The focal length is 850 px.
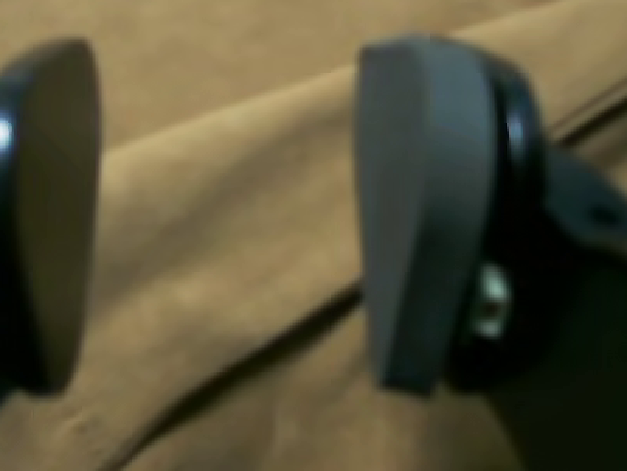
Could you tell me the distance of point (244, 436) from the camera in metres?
0.19

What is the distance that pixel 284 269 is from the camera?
7.51 inches

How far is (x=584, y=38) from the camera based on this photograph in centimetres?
19.2

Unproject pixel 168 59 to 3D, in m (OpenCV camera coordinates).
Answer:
(-0.034, -0.041, 0.191)

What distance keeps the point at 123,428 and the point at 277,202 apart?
6.1 cm

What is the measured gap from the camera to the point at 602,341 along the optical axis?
0.08 m

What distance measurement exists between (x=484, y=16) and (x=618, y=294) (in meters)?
0.13

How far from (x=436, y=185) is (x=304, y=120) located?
108mm

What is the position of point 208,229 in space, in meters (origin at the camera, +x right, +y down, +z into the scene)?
(-0.024, -0.002, 0.190)

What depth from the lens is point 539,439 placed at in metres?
0.10

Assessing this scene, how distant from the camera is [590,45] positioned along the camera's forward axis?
0.632 ft

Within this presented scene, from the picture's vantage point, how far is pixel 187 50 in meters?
0.19

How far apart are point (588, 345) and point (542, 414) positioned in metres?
0.01

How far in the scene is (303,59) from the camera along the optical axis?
0.19 meters

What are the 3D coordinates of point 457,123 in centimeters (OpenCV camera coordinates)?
(1.4, -1.1, 8.5)

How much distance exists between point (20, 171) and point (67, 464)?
12.3 cm

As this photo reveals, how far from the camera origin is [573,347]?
87mm
